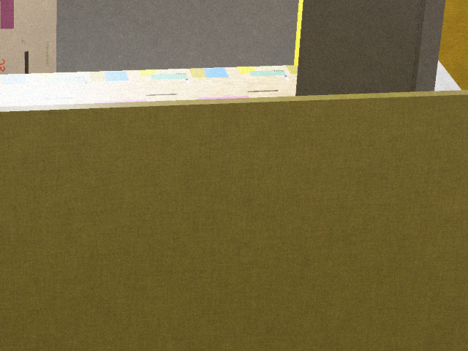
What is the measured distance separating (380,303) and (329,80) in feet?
1.665

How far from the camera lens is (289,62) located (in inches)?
242.57

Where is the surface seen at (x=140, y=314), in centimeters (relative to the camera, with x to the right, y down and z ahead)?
(-17.5, 25.8, 297.7)

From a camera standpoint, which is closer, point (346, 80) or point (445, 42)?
point (346, 80)

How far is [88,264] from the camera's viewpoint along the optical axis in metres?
2.905

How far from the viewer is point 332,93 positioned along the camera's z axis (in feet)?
10.891

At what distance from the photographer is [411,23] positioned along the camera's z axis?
3184mm

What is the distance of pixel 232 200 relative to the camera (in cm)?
290.4

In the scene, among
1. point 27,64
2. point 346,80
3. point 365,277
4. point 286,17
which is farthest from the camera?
point 286,17

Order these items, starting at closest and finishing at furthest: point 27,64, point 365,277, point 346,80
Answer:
point 365,277, point 346,80, point 27,64

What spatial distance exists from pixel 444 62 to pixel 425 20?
1920 millimetres

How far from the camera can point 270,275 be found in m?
2.995

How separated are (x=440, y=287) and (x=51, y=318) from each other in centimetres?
75.0

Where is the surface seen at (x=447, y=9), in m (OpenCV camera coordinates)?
(0.669, -0.520, 5.003)

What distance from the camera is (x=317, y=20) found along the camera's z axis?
3.264 meters

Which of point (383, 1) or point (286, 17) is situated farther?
point (286, 17)

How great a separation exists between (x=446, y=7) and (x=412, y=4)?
1869 millimetres

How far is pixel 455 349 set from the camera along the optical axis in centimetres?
316.5

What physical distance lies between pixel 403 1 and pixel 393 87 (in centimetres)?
18.7

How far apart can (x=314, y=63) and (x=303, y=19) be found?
0.313ft

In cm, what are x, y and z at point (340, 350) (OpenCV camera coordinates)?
(20.7, 34.1, 310.9)

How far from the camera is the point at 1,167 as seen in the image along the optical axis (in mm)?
2778
